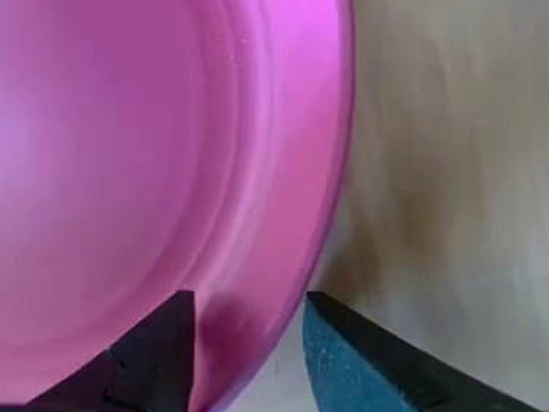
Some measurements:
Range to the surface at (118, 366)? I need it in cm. Depth: 6.5 centimeters.
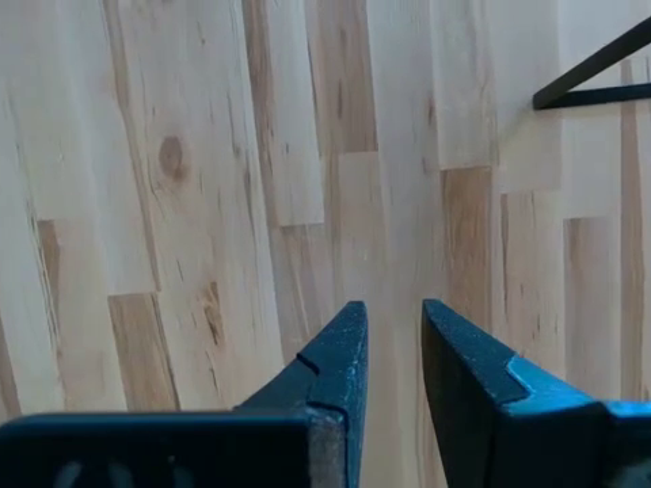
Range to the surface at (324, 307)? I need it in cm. Depth: 34.4 centimeters.
